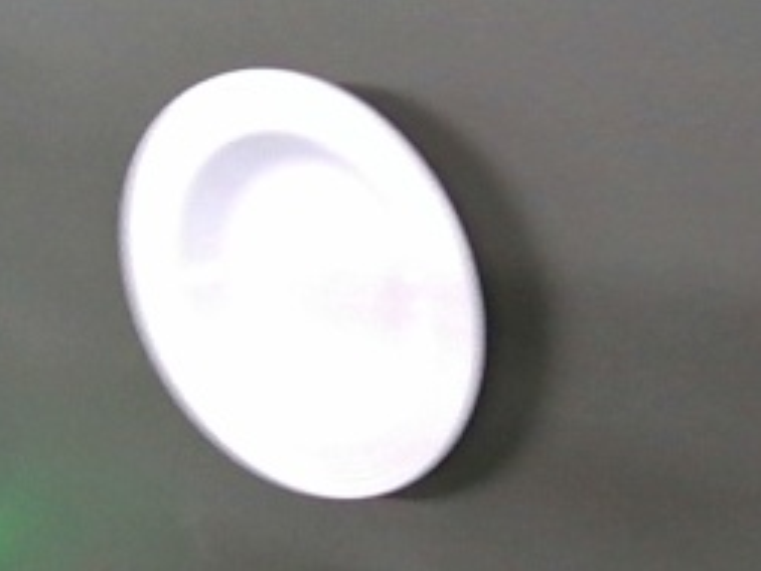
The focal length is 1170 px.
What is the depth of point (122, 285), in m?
0.683
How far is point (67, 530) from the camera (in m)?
0.782
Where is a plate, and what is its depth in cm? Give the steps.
Pixel: (300, 279)
Opposite edges: (202, 82), (403, 485)
Apparent span = sqrt((403 - 202)**2 + (485 - 82)**2) = 450 px
Actual span ~ 21.9 cm
Depth = focal length * actual span / apparent span = 1170 * 21.9 / 450 = 56.9 cm
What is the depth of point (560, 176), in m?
0.523
